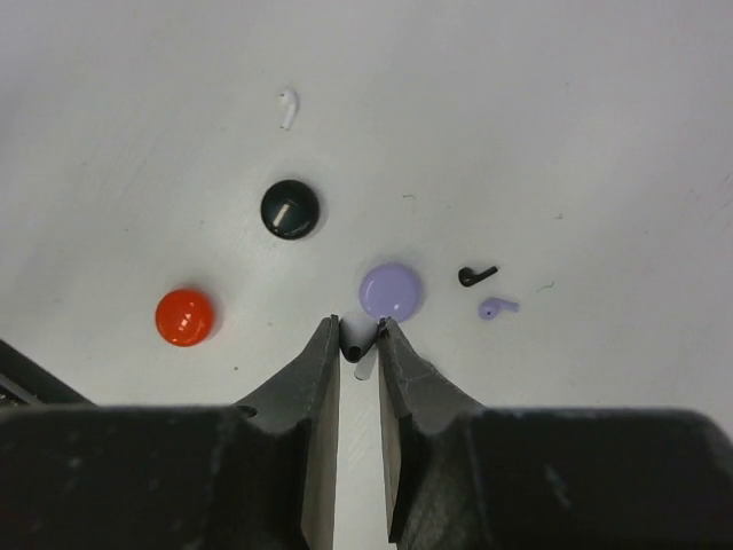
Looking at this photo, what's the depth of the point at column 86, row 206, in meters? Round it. 0.39
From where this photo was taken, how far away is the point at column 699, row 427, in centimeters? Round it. 3
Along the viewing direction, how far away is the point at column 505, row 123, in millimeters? 366
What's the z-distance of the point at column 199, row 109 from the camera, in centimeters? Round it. 38
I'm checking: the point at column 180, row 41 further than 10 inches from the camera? yes
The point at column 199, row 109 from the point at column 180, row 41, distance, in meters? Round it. 0.06
